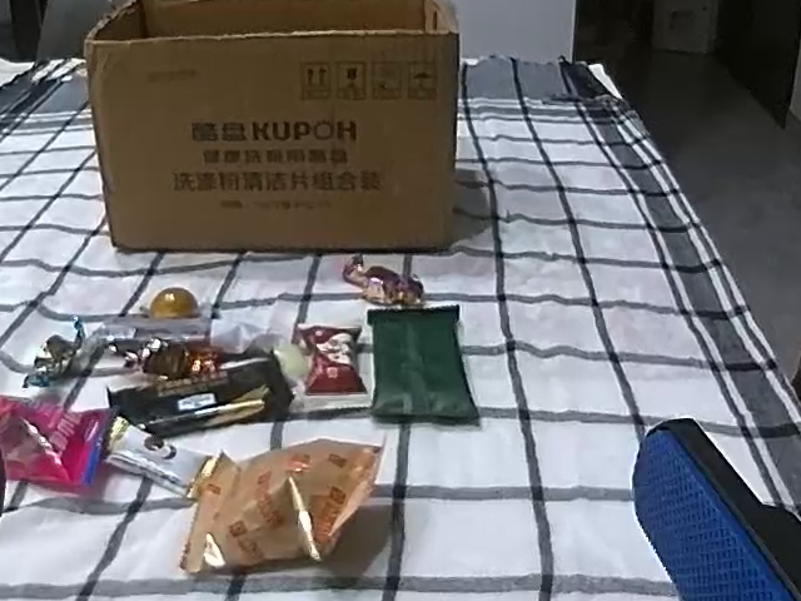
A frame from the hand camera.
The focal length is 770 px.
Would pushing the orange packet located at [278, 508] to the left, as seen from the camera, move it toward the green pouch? no
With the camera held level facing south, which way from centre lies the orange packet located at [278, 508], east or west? east
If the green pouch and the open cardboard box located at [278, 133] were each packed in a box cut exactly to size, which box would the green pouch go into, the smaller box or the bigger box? the smaller box
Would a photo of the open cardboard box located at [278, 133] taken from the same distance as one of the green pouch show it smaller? no
